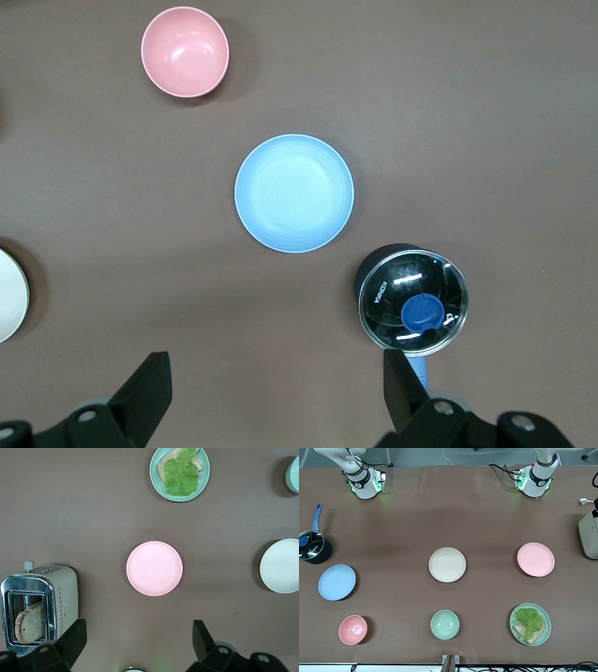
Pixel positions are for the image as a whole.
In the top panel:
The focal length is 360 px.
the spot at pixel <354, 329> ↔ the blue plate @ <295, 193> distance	0.27 m
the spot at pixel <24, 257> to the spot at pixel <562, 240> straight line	0.97 m
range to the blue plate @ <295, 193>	0.63 m
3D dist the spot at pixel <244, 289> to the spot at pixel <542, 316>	0.54 m
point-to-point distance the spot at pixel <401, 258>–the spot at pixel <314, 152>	0.23 m
